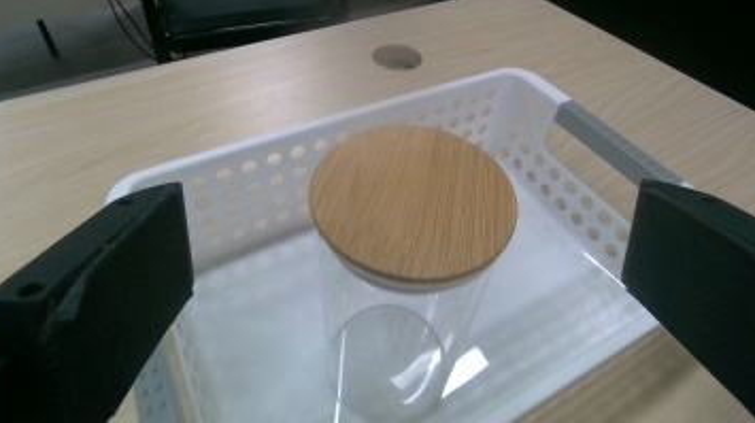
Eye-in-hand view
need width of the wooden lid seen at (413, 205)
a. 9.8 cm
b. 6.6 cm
b.
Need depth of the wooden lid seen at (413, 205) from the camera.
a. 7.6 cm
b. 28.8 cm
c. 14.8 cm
c.
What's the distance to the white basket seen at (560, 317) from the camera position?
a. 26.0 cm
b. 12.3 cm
a.
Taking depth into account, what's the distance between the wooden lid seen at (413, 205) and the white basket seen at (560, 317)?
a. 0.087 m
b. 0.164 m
b.
